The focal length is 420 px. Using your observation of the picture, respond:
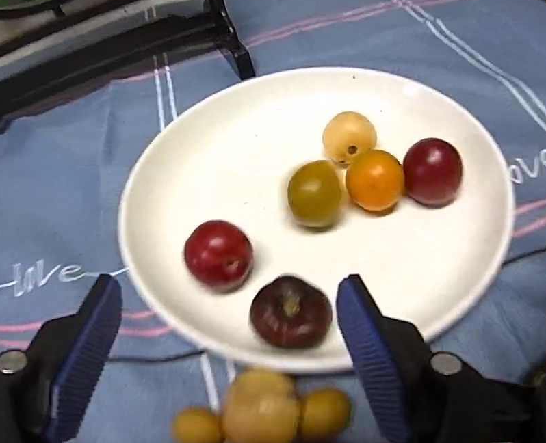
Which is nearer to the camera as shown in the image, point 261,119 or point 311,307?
point 311,307

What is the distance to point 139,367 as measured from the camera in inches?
8.73

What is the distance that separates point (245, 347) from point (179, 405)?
2.06 inches

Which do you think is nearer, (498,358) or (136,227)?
(498,358)

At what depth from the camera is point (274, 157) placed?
0.315 m

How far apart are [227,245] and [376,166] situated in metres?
0.101

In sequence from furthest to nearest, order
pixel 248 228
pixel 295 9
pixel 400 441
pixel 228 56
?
pixel 295 9, pixel 228 56, pixel 248 228, pixel 400 441

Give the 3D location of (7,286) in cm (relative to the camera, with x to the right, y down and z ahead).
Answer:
(-19.6, 5.4, 26.8)

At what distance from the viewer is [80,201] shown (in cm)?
31.8

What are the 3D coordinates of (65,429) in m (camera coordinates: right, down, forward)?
(-0.039, 0.043, 0.069)

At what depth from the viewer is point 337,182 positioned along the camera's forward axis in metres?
0.248

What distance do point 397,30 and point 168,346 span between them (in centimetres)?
38.7

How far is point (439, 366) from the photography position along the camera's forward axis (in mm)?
81

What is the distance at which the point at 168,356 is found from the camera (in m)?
0.228

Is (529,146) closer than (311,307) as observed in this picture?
No

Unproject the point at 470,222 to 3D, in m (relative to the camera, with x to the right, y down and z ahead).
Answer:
(0.124, 0.003, 0.244)

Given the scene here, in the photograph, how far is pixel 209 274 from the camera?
0.226 m

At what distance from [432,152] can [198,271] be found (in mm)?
155

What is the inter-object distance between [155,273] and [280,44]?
0.314 meters

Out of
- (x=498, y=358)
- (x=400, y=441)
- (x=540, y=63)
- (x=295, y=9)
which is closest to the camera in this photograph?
(x=400, y=441)

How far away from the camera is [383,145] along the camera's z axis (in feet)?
1.009

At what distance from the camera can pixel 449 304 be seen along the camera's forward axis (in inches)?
7.85

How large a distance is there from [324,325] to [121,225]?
0.452ft
